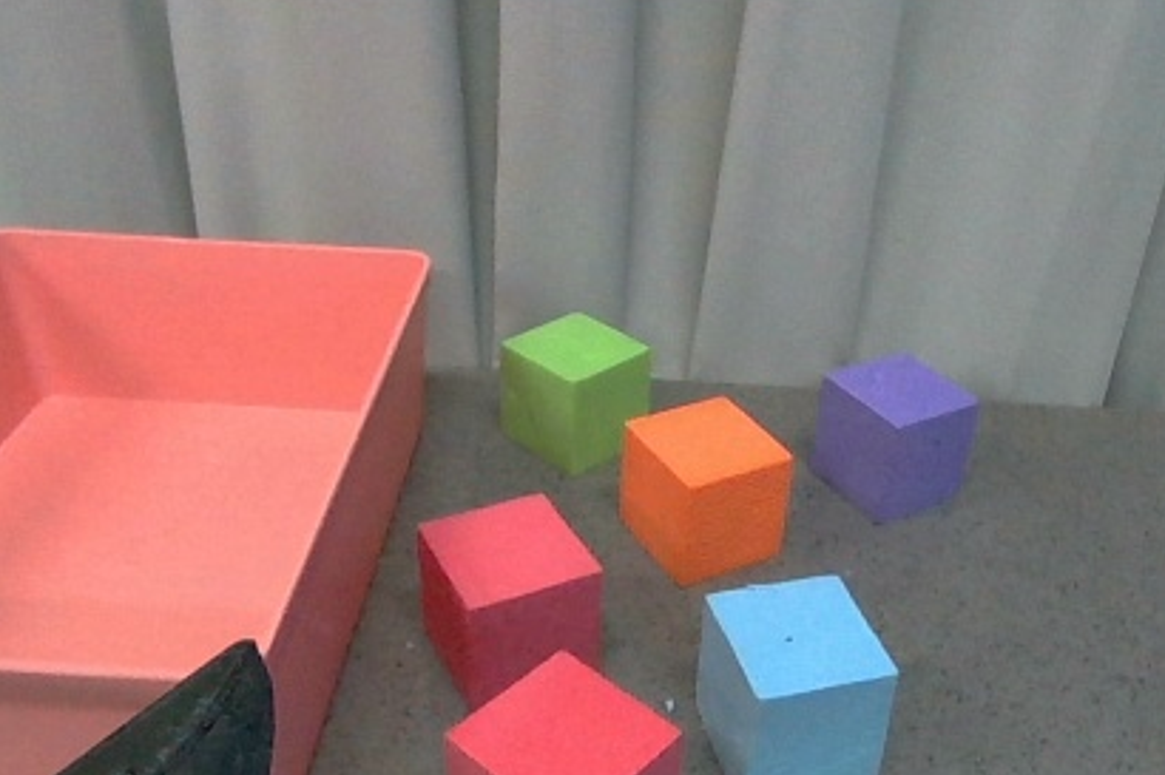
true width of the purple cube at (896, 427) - 3.3 inches
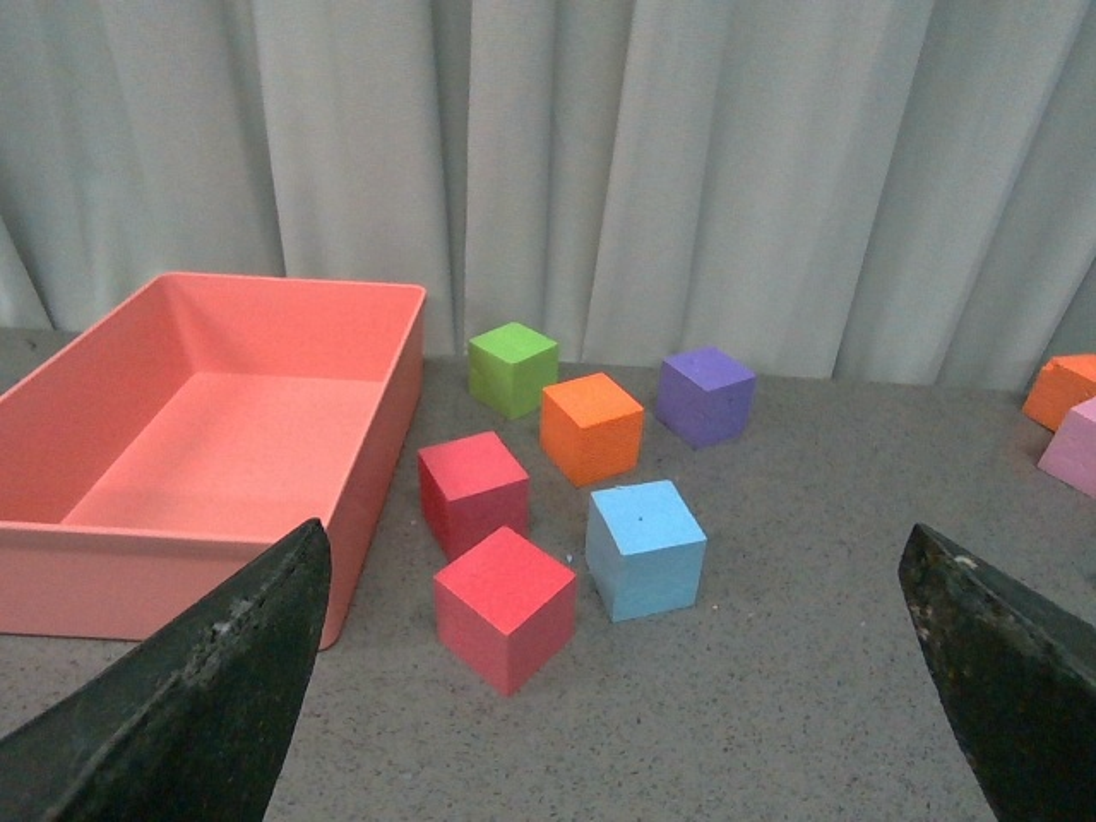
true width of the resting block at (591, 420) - 3.5 inches
